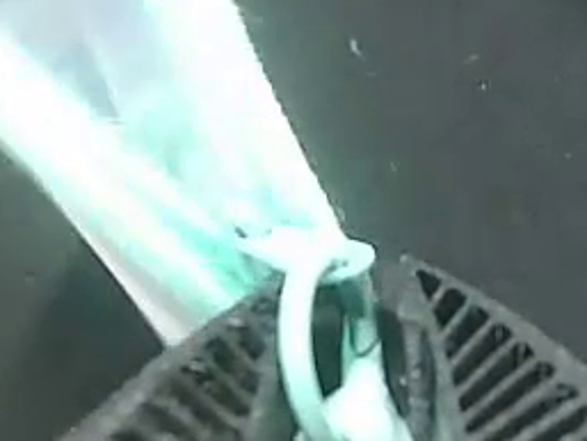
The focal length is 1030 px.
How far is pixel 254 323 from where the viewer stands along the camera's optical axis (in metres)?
0.123

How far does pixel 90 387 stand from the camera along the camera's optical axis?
0.329 meters

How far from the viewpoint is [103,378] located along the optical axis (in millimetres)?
332

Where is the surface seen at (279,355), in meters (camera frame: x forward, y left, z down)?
(0.118, 0.001, 0.015)

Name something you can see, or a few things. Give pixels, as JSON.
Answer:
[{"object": "pouch", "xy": [69, 39]}]

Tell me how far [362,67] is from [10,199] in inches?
5.42

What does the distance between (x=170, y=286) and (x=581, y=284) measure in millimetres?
253

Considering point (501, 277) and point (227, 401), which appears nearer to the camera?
point (227, 401)

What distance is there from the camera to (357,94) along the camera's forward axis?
1.310 feet

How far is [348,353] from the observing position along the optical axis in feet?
0.427

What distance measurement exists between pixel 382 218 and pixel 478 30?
0.348 ft

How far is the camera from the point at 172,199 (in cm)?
15.8

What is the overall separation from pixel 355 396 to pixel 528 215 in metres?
0.273

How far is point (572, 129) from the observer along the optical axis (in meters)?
0.413

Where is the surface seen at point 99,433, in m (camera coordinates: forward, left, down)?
(0.104, 0.018, 0.020)

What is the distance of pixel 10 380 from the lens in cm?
32.6

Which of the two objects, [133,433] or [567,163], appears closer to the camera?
[133,433]
